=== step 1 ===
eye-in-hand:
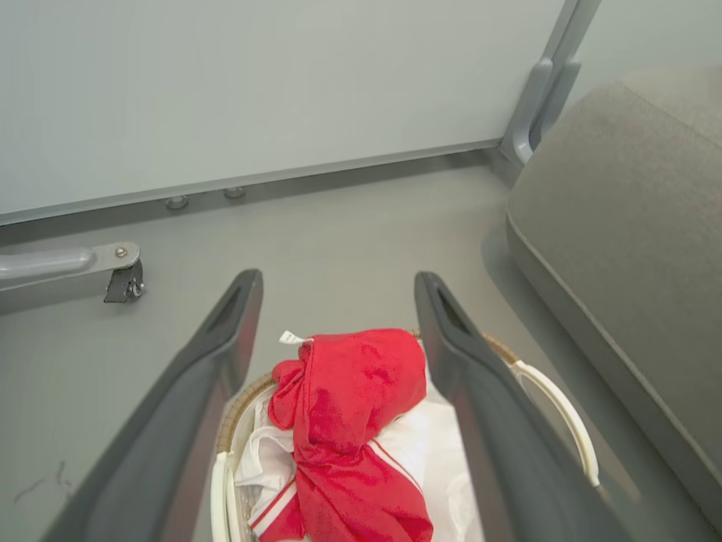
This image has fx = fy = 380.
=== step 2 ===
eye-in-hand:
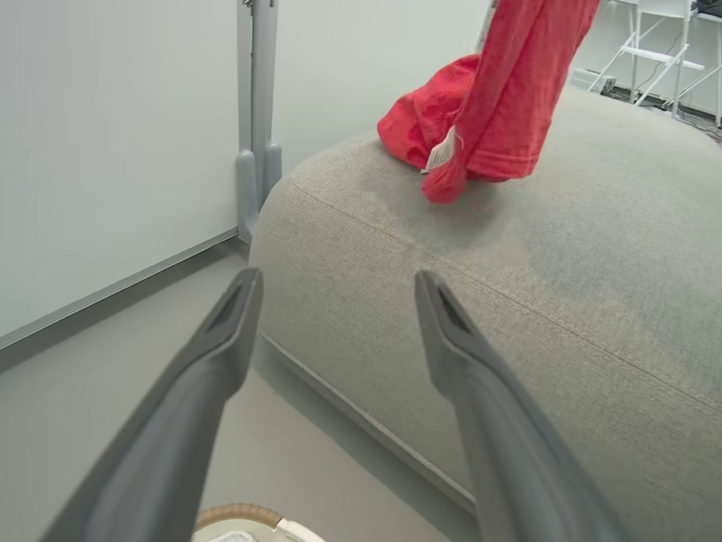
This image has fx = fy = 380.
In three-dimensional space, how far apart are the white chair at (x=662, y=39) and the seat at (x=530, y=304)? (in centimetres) 337.4
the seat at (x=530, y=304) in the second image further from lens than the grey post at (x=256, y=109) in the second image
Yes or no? no
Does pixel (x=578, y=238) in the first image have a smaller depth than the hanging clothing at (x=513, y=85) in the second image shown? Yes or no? no
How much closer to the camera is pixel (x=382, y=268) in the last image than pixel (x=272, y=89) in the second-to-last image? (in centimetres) 17.3
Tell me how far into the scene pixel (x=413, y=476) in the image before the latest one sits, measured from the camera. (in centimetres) 39.1
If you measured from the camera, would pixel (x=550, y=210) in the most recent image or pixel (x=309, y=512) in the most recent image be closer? pixel (x=550, y=210) in the most recent image
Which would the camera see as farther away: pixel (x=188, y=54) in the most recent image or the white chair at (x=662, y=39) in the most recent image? white chair at (x=662, y=39) in the most recent image
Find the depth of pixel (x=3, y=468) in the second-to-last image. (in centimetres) 38.6
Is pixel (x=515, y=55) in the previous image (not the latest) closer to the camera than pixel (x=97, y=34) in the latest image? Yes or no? no
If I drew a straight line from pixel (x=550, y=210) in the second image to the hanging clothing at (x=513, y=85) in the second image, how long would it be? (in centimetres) 15.3
